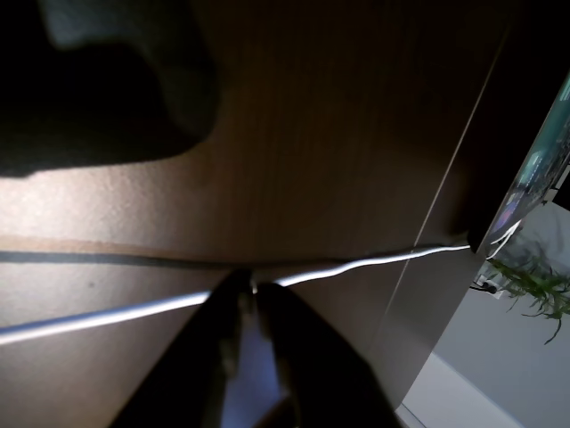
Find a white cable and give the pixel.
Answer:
(116, 314)

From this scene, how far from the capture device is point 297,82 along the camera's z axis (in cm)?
7.8

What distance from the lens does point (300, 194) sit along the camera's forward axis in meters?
0.101

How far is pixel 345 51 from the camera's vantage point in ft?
0.266

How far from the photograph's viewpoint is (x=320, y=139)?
3.65 inches

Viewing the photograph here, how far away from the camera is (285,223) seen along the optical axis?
104 millimetres
